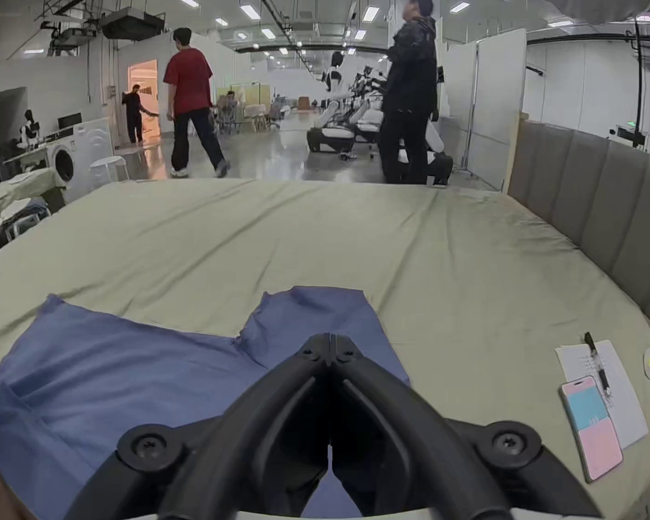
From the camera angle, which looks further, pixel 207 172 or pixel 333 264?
pixel 207 172

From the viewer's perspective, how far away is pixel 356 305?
0.414m

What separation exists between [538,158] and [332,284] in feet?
3.144

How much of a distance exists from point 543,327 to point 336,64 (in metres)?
4.117

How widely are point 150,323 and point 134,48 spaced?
352.70 inches

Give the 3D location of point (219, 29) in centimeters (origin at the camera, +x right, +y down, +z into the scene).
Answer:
(-330.8, -691.5, 542.5)

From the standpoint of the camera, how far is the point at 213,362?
1.031 ft

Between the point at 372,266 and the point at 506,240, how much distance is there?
0.428 meters

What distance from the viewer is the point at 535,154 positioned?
753 millimetres

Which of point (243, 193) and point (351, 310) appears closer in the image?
point (351, 310)

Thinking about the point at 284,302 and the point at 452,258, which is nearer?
the point at 284,302

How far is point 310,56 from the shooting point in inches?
241.56

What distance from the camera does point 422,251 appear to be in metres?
0.576

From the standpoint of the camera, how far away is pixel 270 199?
33.10 inches

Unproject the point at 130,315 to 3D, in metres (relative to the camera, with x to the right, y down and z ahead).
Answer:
(-0.334, 0.107, 0.369)

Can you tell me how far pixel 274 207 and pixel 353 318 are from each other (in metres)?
0.499

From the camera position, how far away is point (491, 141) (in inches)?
93.96

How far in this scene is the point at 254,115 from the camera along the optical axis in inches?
242.19

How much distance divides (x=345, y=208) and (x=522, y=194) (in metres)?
0.784

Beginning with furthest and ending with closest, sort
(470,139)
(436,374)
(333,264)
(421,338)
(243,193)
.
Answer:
(470,139) → (243,193) → (333,264) → (421,338) → (436,374)

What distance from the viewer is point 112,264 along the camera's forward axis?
1.586ft

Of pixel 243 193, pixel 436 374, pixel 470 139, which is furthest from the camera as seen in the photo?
pixel 470 139

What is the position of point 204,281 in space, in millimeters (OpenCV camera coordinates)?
(-229, 45, 466)
